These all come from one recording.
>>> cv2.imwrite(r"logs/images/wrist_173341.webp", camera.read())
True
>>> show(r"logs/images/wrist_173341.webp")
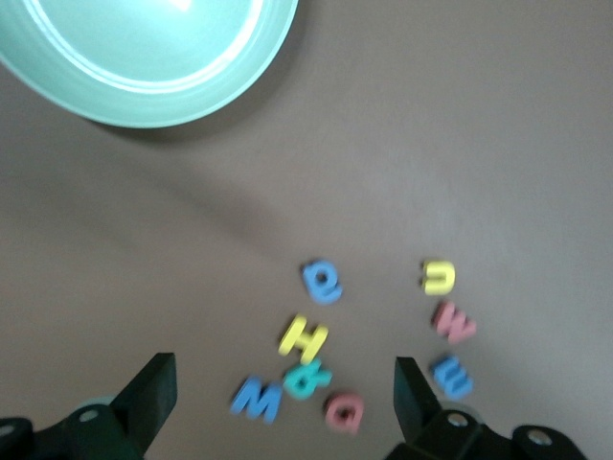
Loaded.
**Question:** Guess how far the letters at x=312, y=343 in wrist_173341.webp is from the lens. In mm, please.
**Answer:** 297

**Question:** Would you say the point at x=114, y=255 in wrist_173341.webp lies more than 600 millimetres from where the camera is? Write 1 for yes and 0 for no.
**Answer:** 0

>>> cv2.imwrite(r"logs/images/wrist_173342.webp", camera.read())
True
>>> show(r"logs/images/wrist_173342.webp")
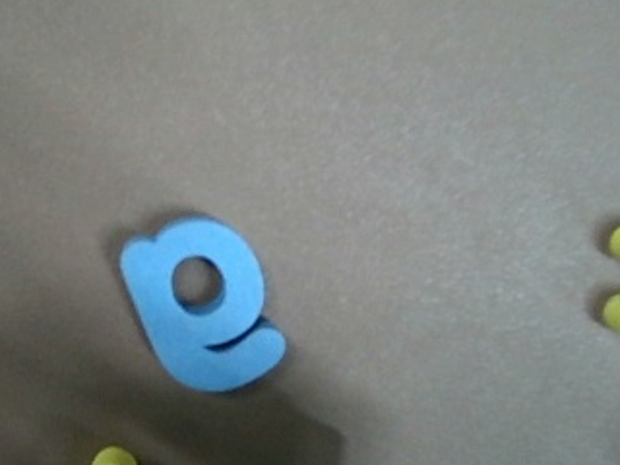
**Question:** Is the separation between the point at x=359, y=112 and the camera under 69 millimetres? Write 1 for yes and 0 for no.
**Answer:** 0

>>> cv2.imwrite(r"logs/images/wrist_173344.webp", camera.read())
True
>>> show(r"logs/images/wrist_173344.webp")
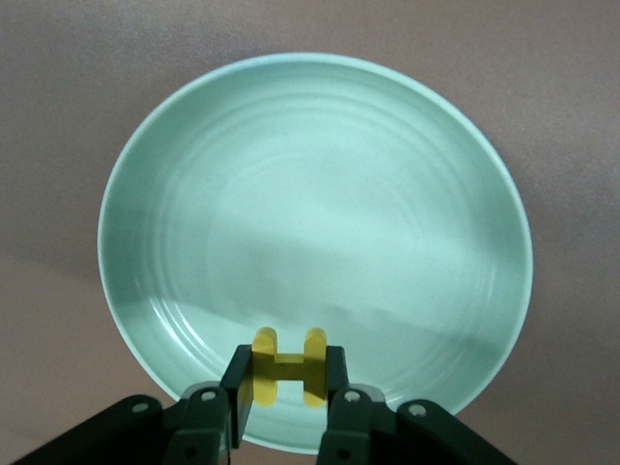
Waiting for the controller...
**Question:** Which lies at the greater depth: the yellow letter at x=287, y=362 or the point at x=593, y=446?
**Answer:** point at x=593, y=446

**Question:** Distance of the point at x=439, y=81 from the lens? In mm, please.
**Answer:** 162

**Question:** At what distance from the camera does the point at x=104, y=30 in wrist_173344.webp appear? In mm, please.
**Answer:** 172

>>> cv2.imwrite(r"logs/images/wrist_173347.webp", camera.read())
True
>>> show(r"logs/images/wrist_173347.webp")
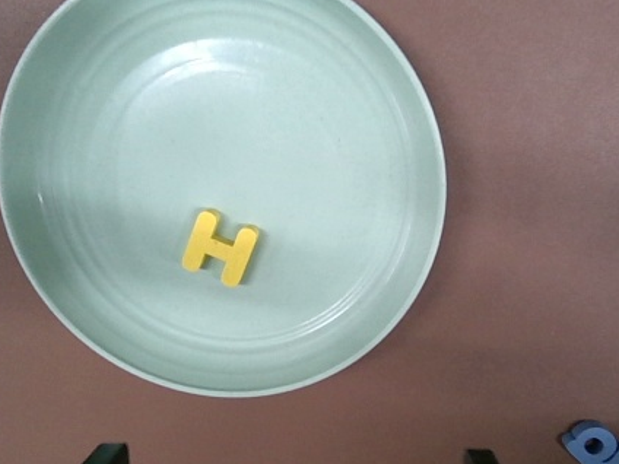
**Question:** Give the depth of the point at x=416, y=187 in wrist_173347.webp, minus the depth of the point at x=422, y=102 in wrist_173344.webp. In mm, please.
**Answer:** 111

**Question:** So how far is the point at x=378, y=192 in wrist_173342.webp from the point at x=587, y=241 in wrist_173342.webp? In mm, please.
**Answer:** 44

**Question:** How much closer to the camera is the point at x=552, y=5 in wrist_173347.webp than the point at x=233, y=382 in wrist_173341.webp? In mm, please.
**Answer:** 63

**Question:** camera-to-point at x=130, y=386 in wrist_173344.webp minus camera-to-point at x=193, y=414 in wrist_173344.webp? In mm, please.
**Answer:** 133

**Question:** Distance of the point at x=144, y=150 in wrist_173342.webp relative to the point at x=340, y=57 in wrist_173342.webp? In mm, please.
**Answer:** 40

